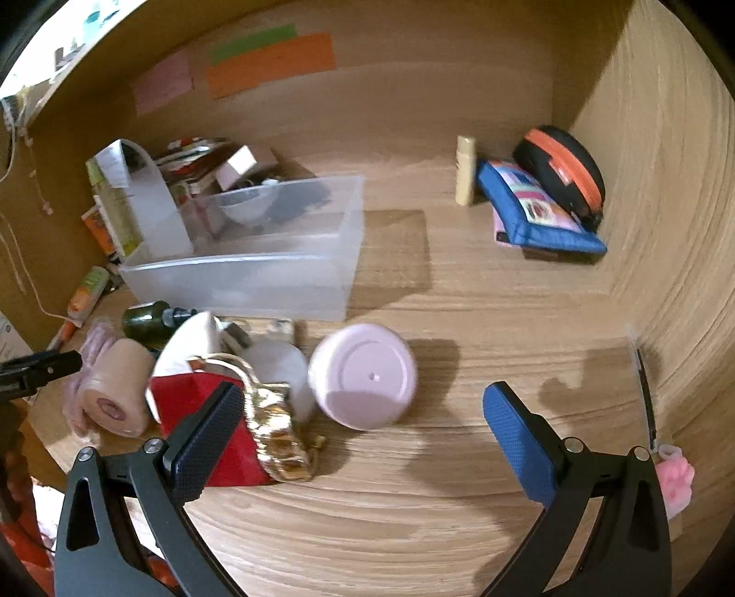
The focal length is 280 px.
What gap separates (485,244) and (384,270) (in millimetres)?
122

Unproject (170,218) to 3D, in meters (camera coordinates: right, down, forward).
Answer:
(-0.250, -0.111, 0.288)

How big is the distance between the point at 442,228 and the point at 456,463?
26.2 cm

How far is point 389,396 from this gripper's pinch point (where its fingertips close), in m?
0.03

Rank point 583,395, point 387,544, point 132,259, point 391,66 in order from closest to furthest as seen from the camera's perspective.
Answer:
point 387,544
point 583,395
point 132,259
point 391,66

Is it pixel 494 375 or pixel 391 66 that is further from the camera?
pixel 391 66

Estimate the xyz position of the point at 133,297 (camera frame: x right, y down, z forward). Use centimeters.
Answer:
(-33.0, -1.1, 30.2)

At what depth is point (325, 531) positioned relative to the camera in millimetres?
119

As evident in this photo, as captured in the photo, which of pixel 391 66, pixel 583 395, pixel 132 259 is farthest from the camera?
pixel 391 66

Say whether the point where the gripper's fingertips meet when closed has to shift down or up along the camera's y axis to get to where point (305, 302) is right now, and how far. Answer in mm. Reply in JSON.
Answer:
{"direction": "up", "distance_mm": 39}

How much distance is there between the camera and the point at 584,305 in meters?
0.21

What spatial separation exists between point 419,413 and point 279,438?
0.09 meters

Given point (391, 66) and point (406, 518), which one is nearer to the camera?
point (406, 518)

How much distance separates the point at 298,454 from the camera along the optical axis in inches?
5.16

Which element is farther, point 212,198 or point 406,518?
point 212,198

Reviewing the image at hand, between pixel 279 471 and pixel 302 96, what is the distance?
0.42m

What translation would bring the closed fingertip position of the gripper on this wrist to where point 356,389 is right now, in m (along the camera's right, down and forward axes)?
(-0.006, 0.008, 0.016)

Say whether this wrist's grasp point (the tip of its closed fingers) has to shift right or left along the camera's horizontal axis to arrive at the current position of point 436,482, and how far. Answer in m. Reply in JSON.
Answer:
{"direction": "right", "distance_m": 0.039}

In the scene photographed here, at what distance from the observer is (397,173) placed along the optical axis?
38.6cm

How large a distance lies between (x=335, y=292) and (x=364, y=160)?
26.3 cm

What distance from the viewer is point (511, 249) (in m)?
0.28

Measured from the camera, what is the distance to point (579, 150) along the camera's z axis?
0.20 metres

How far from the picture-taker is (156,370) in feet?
0.48

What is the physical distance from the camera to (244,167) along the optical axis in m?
0.32

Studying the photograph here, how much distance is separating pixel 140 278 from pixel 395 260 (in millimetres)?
267

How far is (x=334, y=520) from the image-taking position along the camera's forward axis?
0.12 m

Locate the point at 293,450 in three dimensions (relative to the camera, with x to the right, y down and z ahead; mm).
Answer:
(-38, 75, 130)
